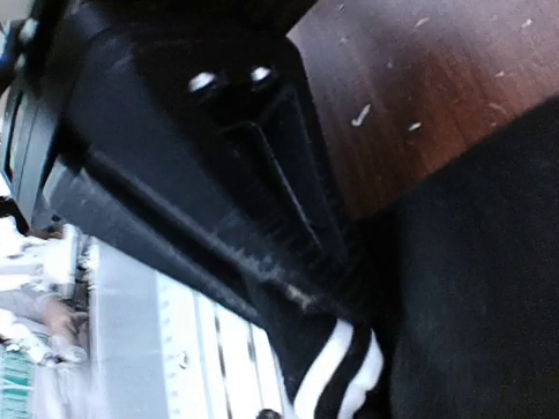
<question>Estimate the distance from the camera to point [552, 32]. I need it in metres.</question>
<answer>0.062</answer>
<question>Which is further off, point [375, 149] or point [554, 83]?</question>
<answer>point [375, 149]</answer>
<question>depth of point [534, 119]
I need it in metres.</question>
<answer>0.065</answer>
<question>Which is more close to camera, point [58, 105] or point [74, 298]?</question>
<answer>point [58, 105]</answer>
<question>Find the distance between point [74, 298] and point [554, 83]. I need it in metres.</question>
<answer>0.963</answer>
